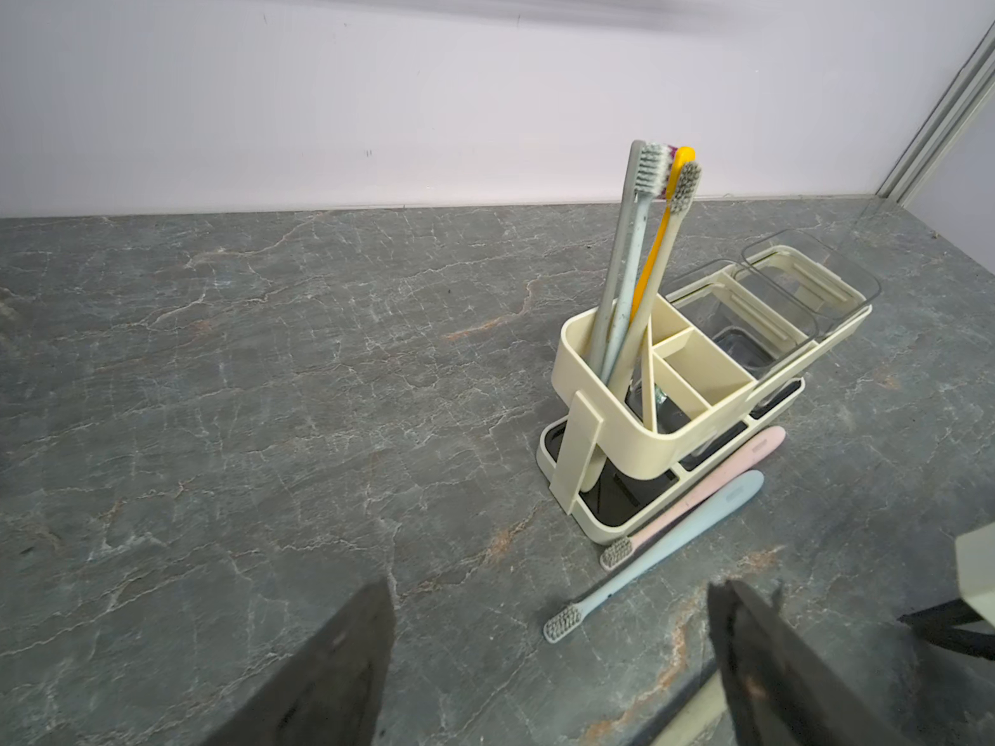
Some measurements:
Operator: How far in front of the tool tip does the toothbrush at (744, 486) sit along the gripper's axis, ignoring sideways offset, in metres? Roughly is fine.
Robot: 0.17m
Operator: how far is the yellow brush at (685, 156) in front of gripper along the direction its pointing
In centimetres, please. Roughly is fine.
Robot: 16cm
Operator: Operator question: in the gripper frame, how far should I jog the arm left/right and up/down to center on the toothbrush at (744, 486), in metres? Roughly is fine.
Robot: right 0.14m, down 0.12m
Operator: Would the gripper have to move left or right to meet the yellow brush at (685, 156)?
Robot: right
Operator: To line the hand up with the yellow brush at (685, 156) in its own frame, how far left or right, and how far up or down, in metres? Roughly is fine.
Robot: right 0.07m, up 0.08m
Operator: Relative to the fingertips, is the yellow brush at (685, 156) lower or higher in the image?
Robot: higher
